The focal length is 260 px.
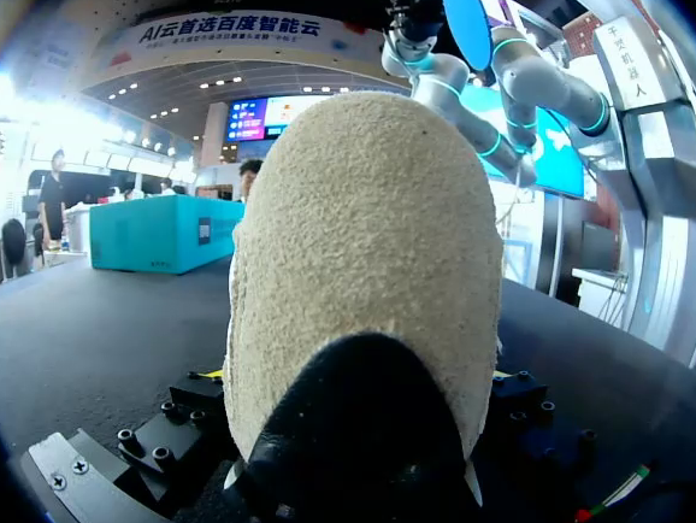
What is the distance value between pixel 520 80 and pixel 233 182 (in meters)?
7.055

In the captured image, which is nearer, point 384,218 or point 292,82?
point 384,218

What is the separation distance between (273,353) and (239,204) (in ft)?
2.277

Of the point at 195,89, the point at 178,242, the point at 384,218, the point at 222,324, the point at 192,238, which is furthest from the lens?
the point at 195,89

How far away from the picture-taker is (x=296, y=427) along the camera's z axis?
0.127 ft

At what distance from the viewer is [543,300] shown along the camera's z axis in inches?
12.49

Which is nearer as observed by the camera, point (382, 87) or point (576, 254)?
point (576, 254)

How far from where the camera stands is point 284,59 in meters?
5.571

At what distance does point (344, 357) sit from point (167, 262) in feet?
1.502

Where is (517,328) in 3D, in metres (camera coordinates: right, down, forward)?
(0.180, 0.071, 0.222)

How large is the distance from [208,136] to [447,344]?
26.837 feet

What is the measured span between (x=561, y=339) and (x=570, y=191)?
1.811m

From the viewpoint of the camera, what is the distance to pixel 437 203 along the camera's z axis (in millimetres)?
50

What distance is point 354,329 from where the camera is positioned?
0.147 feet

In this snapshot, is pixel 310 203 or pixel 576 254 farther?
pixel 576 254

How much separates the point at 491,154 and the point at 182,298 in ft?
2.261

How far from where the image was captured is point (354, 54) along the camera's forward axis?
5.809 m

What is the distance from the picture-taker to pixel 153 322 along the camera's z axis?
0.641ft

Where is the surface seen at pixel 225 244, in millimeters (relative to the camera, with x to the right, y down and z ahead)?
(-305, -44, 584)

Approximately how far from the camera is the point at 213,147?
6.193 m

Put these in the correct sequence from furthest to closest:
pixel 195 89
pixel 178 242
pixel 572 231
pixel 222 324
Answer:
pixel 195 89 → pixel 572 231 → pixel 178 242 → pixel 222 324

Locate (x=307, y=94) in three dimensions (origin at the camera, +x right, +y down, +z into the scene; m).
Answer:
(-1.331, -5.248, 6.733)

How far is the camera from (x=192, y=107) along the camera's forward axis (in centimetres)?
553.9
